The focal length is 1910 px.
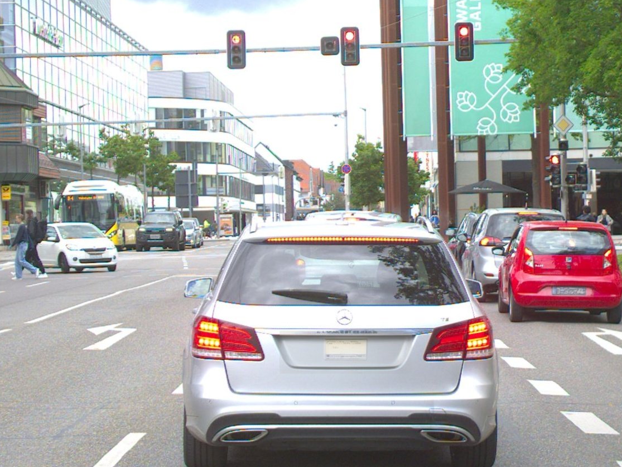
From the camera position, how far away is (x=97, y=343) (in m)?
22.2

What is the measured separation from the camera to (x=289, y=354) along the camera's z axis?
33.3 feet

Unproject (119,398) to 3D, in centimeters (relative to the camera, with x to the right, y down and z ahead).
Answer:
(-157, 134, 1576)

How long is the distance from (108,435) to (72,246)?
42766 millimetres

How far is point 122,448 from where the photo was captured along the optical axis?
40.5ft

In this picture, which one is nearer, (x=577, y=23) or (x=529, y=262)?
(x=529, y=262)

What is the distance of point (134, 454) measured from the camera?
12073 mm

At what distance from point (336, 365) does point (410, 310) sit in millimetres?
499

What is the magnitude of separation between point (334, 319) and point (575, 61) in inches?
1205

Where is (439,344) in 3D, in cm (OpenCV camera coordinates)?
(69, 59, 1021)

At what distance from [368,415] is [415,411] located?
247 mm

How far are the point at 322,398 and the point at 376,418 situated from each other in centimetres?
31

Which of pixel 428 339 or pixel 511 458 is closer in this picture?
pixel 428 339

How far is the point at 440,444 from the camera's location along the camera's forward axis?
10.3m

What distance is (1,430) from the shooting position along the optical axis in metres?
13.4

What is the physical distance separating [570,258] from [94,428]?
1458cm

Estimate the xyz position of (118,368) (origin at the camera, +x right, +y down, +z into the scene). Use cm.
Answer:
(-189, 132, 1890)

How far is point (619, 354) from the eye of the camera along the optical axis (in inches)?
828

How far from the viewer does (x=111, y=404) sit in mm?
15460

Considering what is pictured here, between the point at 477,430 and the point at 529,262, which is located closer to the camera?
the point at 477,430

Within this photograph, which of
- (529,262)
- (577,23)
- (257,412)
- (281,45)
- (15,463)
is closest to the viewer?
(257,412)

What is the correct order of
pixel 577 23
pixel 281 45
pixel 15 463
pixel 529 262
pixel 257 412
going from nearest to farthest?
pixel 257 412
pixel 15 463
pixel 529 262
pixel 577 23
pixel 281 45

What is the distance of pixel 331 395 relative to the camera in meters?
10.2
